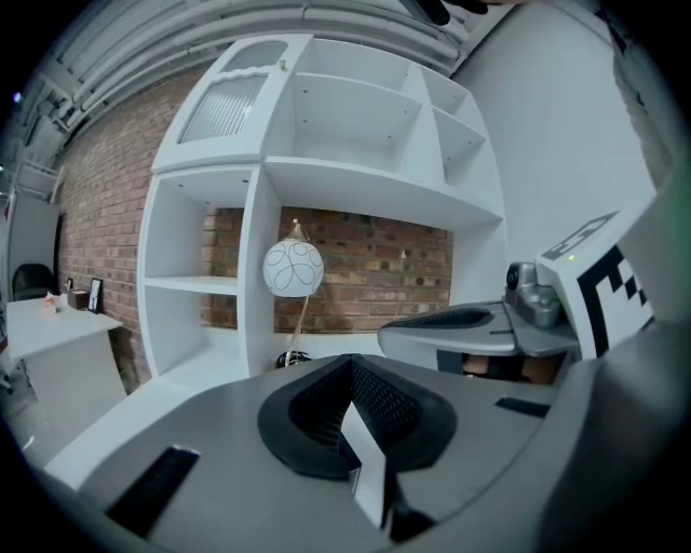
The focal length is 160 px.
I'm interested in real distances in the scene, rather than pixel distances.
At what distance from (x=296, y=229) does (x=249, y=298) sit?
0.574 feet

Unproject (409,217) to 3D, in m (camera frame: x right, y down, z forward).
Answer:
(0.216, -0.196, 0.537)

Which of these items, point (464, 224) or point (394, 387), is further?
point (464, 224)

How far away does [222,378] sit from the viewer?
1.017 ft

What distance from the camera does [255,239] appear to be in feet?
0.97

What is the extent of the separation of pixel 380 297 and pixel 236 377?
1.786 ft

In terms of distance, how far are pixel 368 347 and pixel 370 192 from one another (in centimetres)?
49.7

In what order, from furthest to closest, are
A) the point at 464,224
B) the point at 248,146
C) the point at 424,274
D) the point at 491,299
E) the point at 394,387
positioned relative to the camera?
the point at 424,274
the point at 464,224
the point at 491,299
the point at 248,146
the point at 394,387

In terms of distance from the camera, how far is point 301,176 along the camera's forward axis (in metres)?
0.32

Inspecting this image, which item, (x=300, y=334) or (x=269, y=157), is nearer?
(x=269, y=157)

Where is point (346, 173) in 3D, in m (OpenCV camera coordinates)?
(-0.004, -0.208, 0.308)

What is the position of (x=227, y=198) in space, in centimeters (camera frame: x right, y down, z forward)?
(-33.9, -21.1, 37.2)

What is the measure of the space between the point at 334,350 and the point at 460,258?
0.60 m

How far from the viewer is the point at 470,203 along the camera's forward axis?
0.36m

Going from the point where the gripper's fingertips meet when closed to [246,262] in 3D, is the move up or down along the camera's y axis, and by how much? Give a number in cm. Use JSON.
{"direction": "up", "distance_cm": 7.2}

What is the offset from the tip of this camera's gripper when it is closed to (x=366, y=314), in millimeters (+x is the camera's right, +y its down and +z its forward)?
(65, 111, 518)

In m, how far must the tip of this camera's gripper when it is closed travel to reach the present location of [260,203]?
0.34

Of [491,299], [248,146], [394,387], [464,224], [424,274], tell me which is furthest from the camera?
[424,274]

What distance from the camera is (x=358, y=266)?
61.7 centimetres

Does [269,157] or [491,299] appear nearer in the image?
[269,157]

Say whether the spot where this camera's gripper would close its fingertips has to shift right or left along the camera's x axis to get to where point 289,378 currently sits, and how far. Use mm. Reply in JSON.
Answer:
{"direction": "left", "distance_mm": 36}

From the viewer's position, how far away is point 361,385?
89mm

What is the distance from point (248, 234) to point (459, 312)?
0.33 m

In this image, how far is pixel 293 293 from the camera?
0.31 metres

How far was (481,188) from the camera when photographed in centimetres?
45.6

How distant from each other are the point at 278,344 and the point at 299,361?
13.0 centimetres

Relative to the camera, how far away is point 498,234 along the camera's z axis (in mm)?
420
